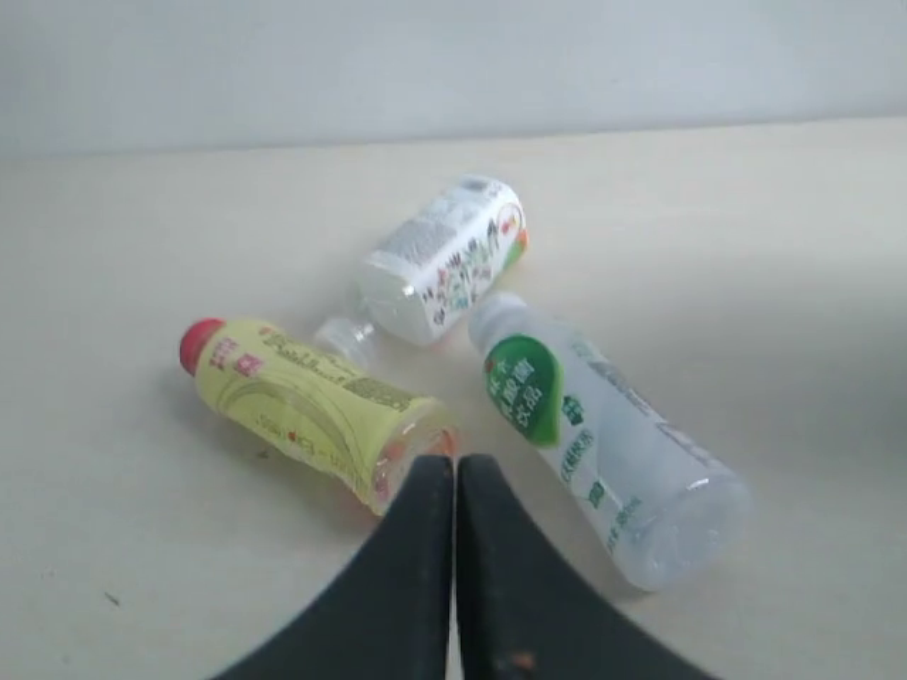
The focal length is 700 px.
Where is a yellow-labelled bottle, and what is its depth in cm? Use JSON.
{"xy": [329, 417], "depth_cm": 36.0}
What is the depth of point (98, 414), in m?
0.49
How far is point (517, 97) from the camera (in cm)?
65.1
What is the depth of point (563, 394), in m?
0.34
